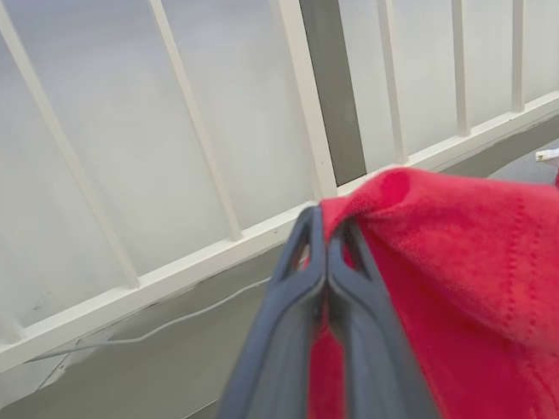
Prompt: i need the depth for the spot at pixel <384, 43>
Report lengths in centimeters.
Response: about 79.8cm

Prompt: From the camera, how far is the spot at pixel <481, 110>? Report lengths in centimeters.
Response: about 106.3cm

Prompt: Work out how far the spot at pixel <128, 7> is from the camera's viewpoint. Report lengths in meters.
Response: about 0.813m

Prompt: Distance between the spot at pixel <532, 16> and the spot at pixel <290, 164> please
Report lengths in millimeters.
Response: about 746mm

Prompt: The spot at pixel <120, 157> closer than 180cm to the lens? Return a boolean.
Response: true

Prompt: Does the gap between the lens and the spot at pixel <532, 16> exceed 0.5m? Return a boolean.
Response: true

